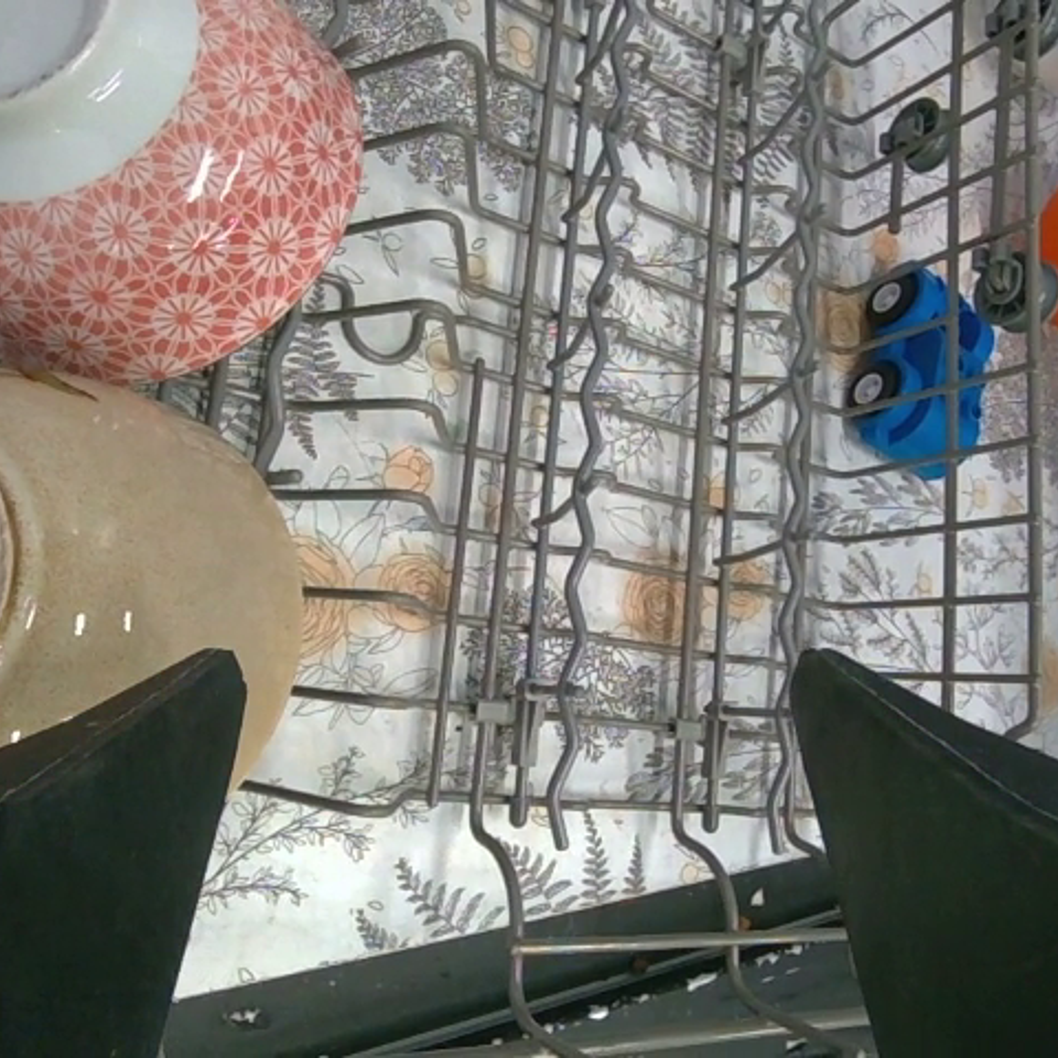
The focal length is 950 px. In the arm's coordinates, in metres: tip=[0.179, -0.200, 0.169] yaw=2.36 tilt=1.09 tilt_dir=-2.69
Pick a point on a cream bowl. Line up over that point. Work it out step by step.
Cream bowl: at (3, 538)
Where the gripper would land: (239, 652)
Gap right in the image ≈ -0.069 m
Gap up in the image ≈ 0.020 m
Image right, in the arm's axes = (cos(yaw), sin(yaw)) = (cos(2.36), sin(2.36)) = (-0.710, 0.704)
Image up, in the arm's axes = (-sin(yaw), cos(yaw)) = (-0.704, -0.710)
Move = gap right · image right + gap up · image up = -0.069 · (-0.710, 0.704) + 0.020 · (-0.704, -0.710) = (0.035, -0.063) m
Target = tip + move = (0.179, -0.200) + (0.035, -0.063) = (0.214, -0.263) m
Distance to move = √(0.035² + (-0.063)²) = 0.072 m
Lined up before the move (within 0.02 m)? 0.072 ≥ 0.02, so no
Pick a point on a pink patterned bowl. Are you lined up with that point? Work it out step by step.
Pink patterned bowl: at (120, 137)
Where the gripper would land: (239, 652)
Gap right in the image ≈ -0.053 m
Gap up in the image ≈ 0.104 m
Image right, in the arm's axes = (cos(yaw), sin(yaw)) = (cos(2.36), sin(2.36)) = (-0.710, 0.704)
Image up, in the arm's axes = (-sin(yaw), cos(yaw)) = (-0.704, -0.710)
Move = gap right · image right + gap up · image up = -0.053 · (-0.710, 0.704) + 0.104 · (-0.704, -0.710) = (-0.036, -0.111) m
Target = tip + move = (0.179, -0.200) + (-0.036, -0.111) = (0.143, -0.311) m
Distance to move = √((-0.036)² + (-0.111)²) = 0.117 m
Lined up (within 0.02 m)? 0.117 ≥ 0.02, so no
